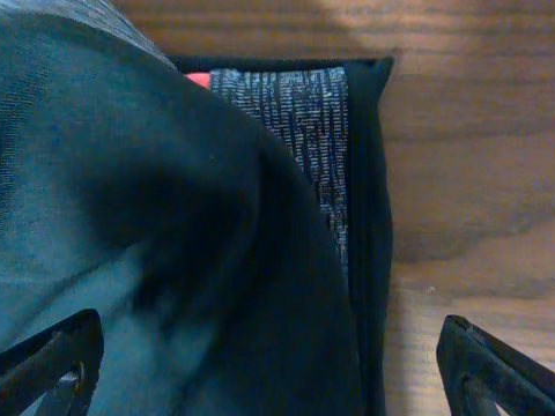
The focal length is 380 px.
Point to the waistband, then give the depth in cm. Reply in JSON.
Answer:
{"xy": [280, 104], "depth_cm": 10.2}

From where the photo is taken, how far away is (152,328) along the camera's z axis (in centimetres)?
11.0

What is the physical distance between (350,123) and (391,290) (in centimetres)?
5.7

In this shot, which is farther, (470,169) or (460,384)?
(470,169)

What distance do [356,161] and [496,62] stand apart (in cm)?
5.3

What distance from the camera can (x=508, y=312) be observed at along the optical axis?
0.120 metres

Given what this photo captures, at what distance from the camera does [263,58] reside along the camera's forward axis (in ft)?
0.389

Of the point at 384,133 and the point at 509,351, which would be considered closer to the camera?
the point at 509,351

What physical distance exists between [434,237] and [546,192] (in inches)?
1.39

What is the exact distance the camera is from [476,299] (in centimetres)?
12.0

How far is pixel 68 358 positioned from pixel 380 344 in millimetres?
88

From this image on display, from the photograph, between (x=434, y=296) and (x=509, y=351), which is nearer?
(x=509, y=351)

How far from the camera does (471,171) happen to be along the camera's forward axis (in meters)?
0.116

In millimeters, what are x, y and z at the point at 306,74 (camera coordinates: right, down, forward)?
(8, -37, 104)

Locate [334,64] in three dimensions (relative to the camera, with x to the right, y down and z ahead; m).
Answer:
(0.017, -0.044, 0.114)

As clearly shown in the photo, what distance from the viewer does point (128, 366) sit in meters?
0.116

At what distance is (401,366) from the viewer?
126mm

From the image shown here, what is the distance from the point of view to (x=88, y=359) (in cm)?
8.7
